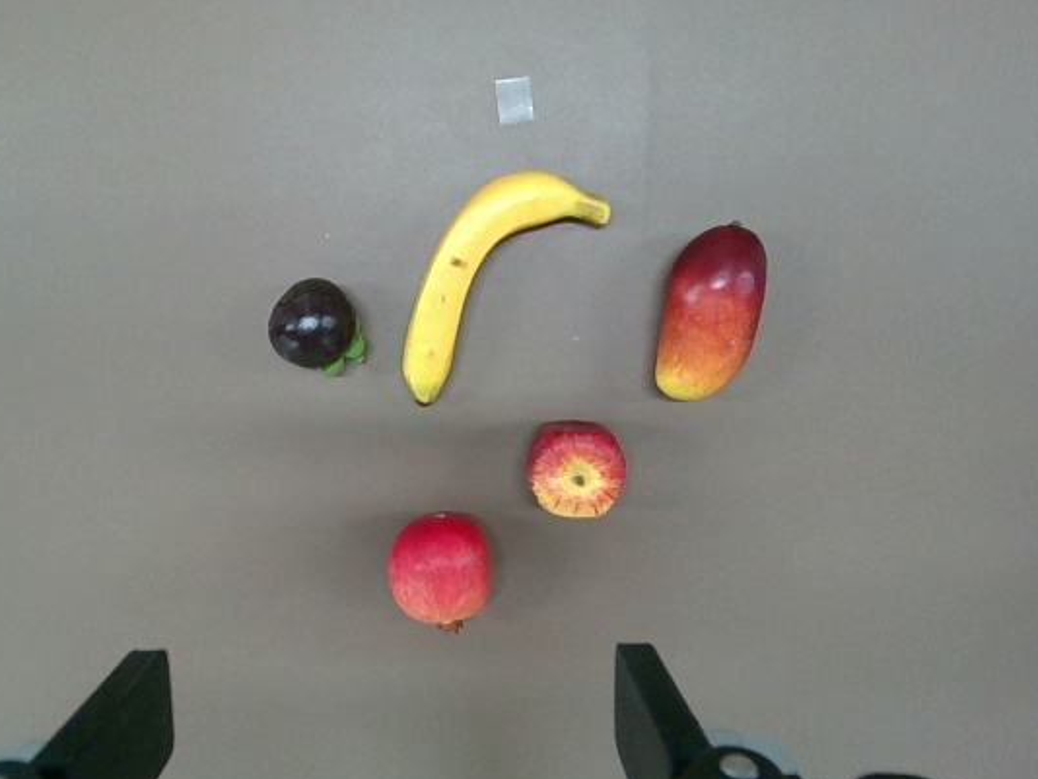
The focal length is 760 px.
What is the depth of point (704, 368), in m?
0.496
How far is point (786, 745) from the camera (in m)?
0.593
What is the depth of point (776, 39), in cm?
50.2
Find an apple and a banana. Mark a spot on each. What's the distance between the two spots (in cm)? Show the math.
Apple: pixel (578, 471), depth ≈ 50.3 cm
Banana: pixel (469, 274), depth ≈ 51.3 cm
Offset across the image ≈ 15.1 cm
Depth offset = 51.3 - 50.3 = 1.0 cm
Straight-line distance = √(offset across the image² + depth offset²) = √(15.1² + 1.0²) = 15.1 cm
